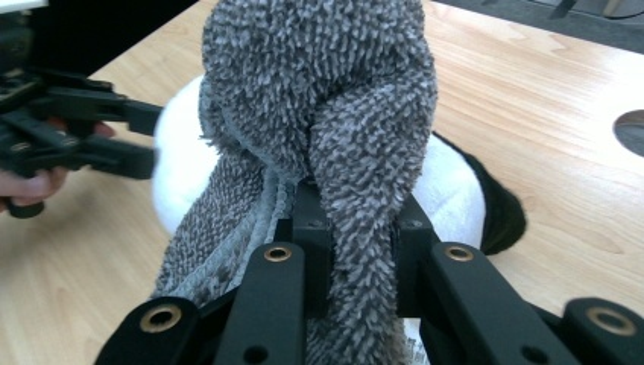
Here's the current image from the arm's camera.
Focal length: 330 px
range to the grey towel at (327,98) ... 8.5 centimetres
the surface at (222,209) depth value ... 10.5 centimetres
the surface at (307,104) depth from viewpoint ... 8.5 centimetres
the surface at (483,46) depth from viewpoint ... 32.7 centimetres
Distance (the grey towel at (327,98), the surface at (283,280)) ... 4.7 centimetres
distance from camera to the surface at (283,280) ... 6.3 centimetres
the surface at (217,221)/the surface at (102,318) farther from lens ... the surface at (102,318)
